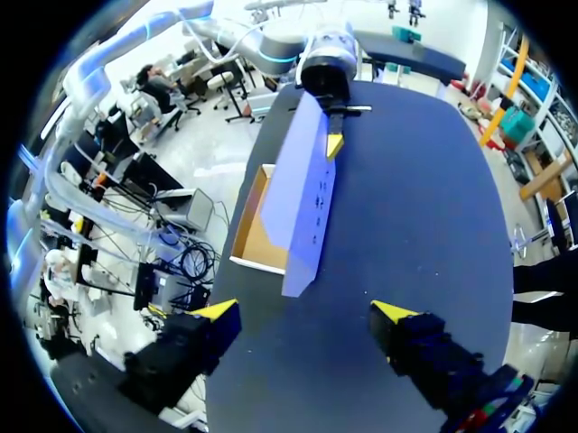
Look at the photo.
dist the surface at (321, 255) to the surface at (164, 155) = 252.3 cm.
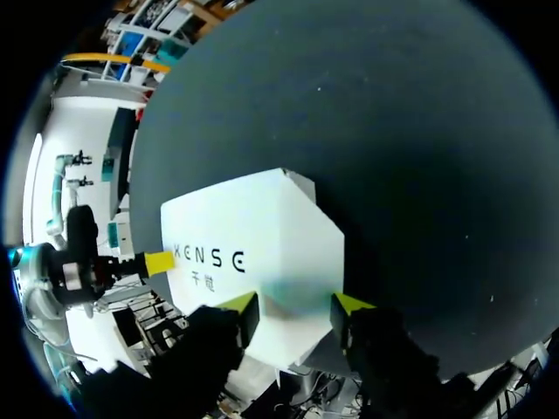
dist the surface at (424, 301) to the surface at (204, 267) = 18.8 cm.
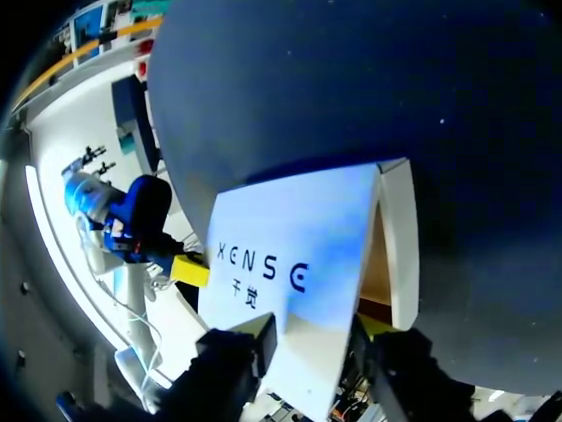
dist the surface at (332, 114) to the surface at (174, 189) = 66.5 cm.
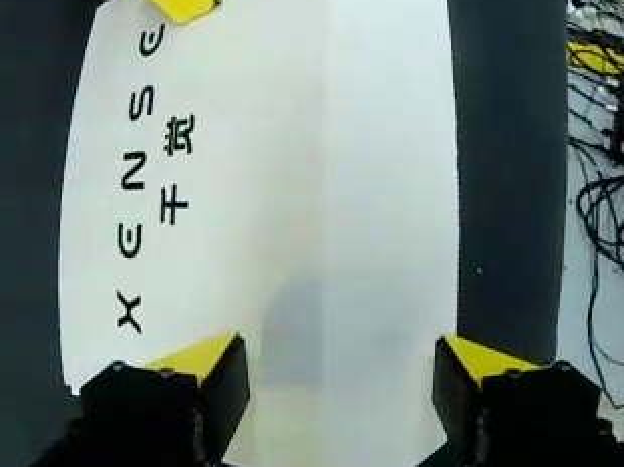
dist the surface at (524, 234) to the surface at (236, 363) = 15.2 cm.
